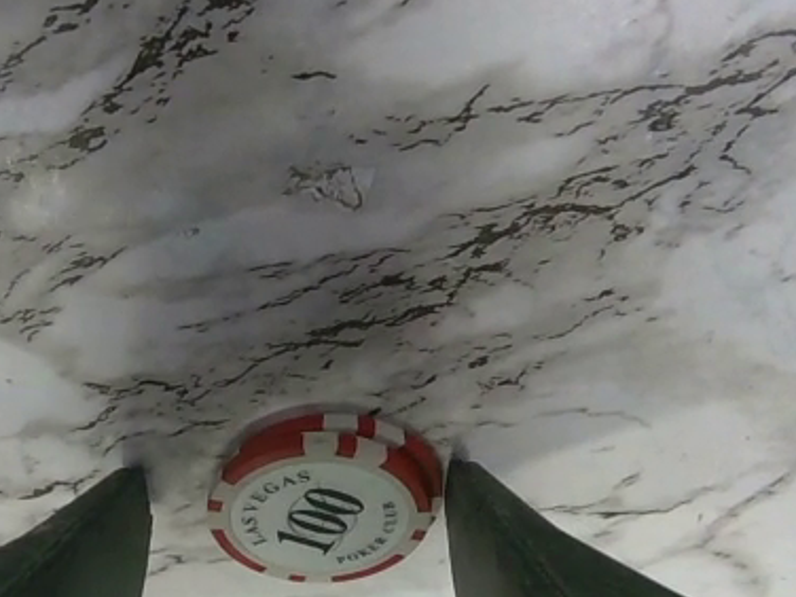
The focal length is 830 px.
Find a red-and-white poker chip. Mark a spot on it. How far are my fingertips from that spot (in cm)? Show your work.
Where the fingertips would meet: pixel (297, 483), depth ~ 14.9 cm
Red-and-white poker chip: pixel (329, 507), depth ~ 14.4 cm
Forward = object depth - fingertip depth = 14.4 - 14.9 = -0.5 cm
Right of the fingertips ~ 0.6 cm
Down from the fingertips ~ 0.3 cm
Straight-line distance = sqrt(forward**2 + right**2 + down**2) = sqrt((-0.5)**2 + 0.6**2 + 0.3**2) = 0.8 cm
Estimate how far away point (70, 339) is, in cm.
12.8
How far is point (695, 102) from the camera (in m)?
0.103
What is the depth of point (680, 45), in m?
0.099
